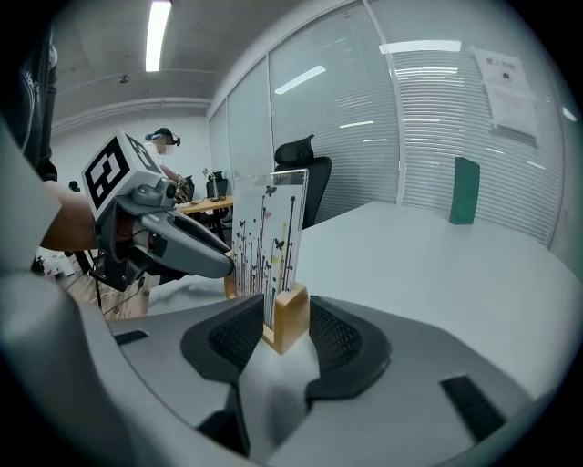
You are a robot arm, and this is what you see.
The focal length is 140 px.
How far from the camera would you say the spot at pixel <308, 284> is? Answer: around 0.19 m
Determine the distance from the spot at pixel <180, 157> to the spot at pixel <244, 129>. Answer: around 1.95 m
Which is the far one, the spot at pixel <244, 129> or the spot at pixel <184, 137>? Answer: the spot at pixel <184, 137>
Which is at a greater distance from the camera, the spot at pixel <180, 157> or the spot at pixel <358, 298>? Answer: the spot at pixel <180, 157>
